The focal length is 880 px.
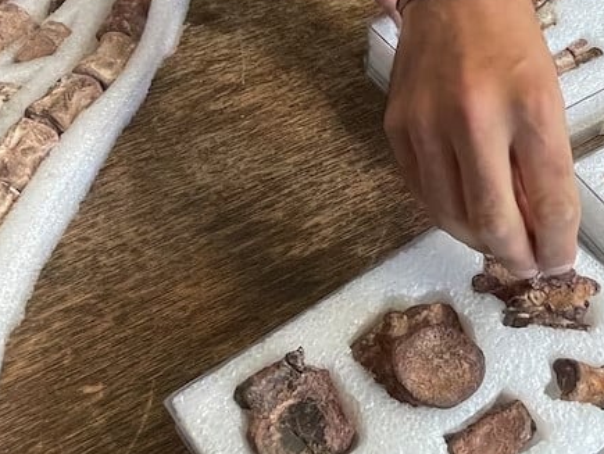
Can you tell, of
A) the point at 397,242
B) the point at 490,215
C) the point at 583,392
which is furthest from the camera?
the point at 397,242

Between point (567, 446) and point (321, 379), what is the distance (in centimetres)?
20

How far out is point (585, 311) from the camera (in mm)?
747

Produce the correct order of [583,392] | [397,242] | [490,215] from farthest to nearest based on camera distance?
[397,242] → [583,392] → [490,215]

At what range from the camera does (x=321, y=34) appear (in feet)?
3.34

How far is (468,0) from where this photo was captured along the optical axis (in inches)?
23.2

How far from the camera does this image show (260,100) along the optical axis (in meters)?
0.95

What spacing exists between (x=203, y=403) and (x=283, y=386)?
0.21 ft

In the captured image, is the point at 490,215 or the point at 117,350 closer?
the point at 490,215

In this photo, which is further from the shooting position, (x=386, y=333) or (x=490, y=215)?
(x=386, y=333)

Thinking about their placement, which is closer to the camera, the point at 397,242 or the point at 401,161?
the point at 401,161

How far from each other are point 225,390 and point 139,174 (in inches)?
11.3

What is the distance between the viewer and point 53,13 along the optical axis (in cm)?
99

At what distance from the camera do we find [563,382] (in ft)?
2.33

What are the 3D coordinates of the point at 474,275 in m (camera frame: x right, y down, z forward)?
(0.15, 0.04, 0.76)

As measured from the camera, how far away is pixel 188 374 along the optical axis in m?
0.76

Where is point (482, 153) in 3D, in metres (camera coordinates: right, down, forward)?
(0.11, -0.05, 0.56)

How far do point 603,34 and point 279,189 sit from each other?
15.7 inches

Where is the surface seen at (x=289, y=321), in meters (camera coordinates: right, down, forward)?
(-0.01, 0.08, 0.74)

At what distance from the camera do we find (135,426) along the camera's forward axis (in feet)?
2.38

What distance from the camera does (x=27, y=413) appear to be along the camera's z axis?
2.41ft

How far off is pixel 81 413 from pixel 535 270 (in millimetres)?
388

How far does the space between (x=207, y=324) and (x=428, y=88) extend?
0.32 metres
